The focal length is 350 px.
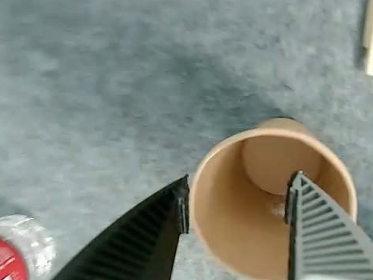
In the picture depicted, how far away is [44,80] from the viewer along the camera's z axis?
27.0 centimetres

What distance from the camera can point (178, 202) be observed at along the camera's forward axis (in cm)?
12.1

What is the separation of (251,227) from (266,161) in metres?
0.055

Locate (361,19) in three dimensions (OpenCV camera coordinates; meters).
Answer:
(0.101, -0.070, 0.197)

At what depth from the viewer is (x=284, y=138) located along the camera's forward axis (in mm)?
226

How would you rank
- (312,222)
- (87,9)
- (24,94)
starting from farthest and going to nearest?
(24,94) > (87,9) > (312,222)

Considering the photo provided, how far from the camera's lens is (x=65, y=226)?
29.9 cm

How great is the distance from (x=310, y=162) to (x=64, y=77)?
0.183m

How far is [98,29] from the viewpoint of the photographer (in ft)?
0.808

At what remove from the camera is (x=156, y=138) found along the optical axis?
255mm

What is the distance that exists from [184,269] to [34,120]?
163mm

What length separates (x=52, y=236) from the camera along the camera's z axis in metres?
0.306

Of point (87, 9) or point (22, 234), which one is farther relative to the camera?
point (22, 234)

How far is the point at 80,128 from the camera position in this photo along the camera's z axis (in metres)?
0.272

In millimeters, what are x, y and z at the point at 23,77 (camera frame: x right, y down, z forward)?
(-122, -47, 274)

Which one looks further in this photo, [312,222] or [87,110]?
[87,110]

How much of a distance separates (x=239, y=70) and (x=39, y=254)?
21.1 centimetres

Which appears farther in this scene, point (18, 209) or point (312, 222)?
point (18, 209)

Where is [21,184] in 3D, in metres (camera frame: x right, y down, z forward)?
(-0.135, 0.037, 0.302)

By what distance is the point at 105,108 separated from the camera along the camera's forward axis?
0.261 metres

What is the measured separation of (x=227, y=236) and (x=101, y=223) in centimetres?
14.1

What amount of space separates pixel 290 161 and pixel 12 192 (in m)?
0.228

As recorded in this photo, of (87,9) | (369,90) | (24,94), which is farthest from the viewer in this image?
(24,94)
